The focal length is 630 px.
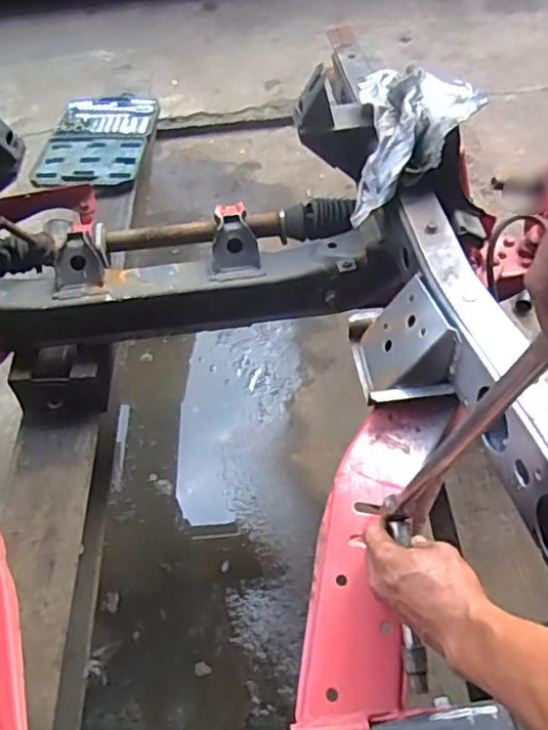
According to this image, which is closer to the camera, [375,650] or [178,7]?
[375,650]

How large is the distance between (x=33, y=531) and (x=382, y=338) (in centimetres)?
54.4

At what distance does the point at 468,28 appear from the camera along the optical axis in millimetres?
2263

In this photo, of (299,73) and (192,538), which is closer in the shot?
(192,538)

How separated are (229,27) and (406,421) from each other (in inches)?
85.51

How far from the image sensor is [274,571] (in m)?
1.204

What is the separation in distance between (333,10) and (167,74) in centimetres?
73.8

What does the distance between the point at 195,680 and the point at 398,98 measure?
982mm

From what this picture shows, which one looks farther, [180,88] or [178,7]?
[178,7]

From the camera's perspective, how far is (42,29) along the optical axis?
2329 mm

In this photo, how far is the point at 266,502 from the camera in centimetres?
130.2

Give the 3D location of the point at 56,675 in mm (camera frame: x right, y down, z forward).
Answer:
(-261, 370, 756)

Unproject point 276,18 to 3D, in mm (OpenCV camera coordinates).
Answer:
(5, -1350, 2393)

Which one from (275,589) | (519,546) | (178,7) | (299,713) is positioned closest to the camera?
(299,713)

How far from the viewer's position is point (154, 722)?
3.409ft

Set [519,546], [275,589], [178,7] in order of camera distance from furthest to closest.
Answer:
[178,7]
[275,589]
[519,546]

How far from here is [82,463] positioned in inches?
36.62

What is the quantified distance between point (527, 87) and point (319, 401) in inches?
54.22

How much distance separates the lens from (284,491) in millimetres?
1317

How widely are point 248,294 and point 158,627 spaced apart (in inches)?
25.01

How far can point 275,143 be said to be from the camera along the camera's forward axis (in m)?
2.023

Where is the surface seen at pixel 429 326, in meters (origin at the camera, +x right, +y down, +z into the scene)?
(0.168, -0.044, 0.689)

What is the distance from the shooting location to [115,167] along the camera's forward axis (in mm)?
1337
